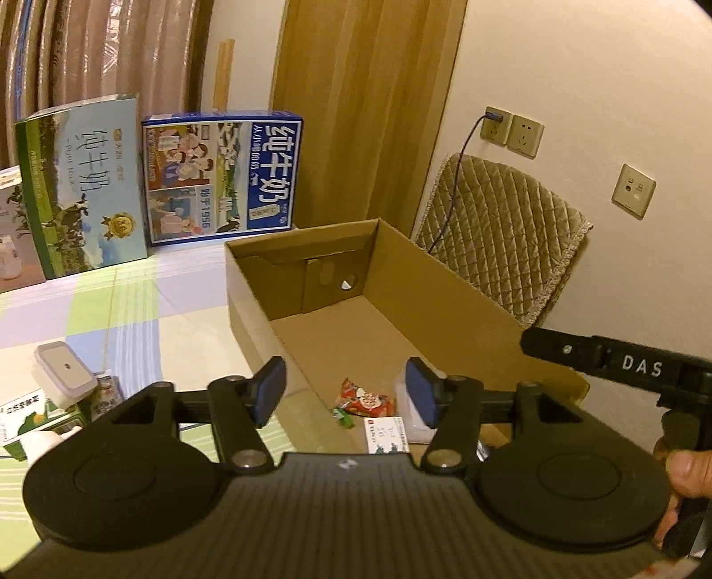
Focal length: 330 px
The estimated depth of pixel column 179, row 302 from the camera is 427 mm.
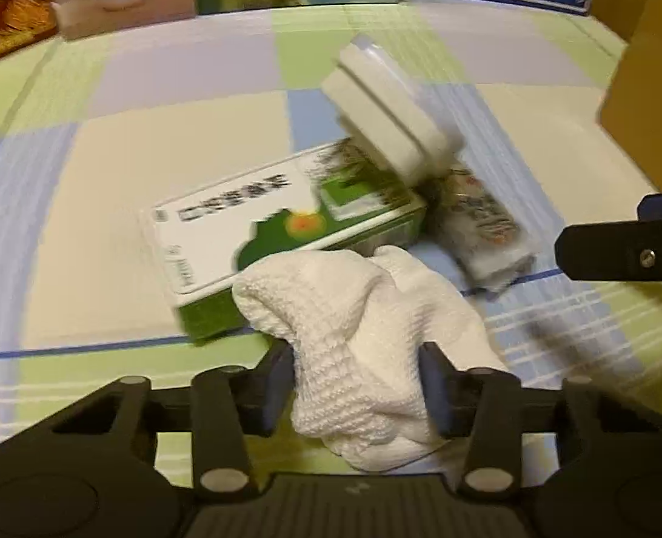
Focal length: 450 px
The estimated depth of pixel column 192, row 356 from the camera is 179 mm.
